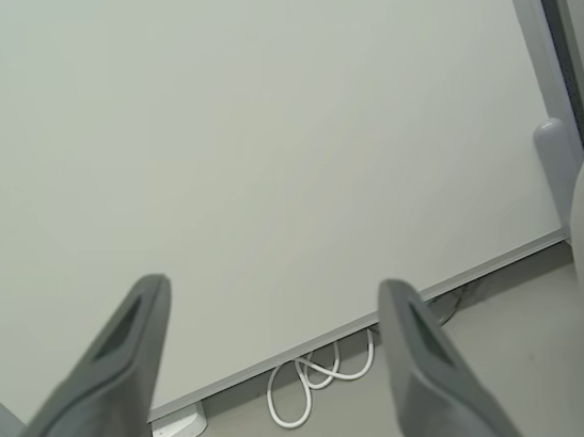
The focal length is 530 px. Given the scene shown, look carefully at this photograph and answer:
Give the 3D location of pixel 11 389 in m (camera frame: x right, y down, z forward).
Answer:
(-0.467, 0.284, 0.829)

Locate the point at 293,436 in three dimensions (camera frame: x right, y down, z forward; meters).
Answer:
(0.001, 0.331, 0.766)

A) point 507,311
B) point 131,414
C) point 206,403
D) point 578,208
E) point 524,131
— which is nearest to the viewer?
point 131,414

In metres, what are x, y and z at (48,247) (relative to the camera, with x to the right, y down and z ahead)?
(-0.341, 0.041, 0.720)

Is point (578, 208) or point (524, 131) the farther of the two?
point (524, 131)

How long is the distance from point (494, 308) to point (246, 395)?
444mm

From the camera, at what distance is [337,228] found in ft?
2.378

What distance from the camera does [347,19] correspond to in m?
0.612

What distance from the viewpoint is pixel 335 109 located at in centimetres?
65.5

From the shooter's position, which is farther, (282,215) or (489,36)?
(282,215)

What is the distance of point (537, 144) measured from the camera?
2.248 feet

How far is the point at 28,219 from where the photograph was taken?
699 millimetres

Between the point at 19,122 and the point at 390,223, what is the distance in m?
0.493

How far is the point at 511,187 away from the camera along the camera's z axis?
711 millimetres

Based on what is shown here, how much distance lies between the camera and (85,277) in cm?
74.2

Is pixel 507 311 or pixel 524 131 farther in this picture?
pixel 507 311

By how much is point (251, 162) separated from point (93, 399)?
61.4 centimetres

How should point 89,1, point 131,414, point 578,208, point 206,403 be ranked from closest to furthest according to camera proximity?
point 131,414 → point 578,208 → point 89,1 → point 206,403

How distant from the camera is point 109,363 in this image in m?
0.080

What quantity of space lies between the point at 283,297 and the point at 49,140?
1.247ft

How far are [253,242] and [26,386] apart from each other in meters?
0.466

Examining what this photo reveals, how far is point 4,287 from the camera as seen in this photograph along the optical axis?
743 mm

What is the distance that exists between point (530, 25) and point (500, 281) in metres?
0.389
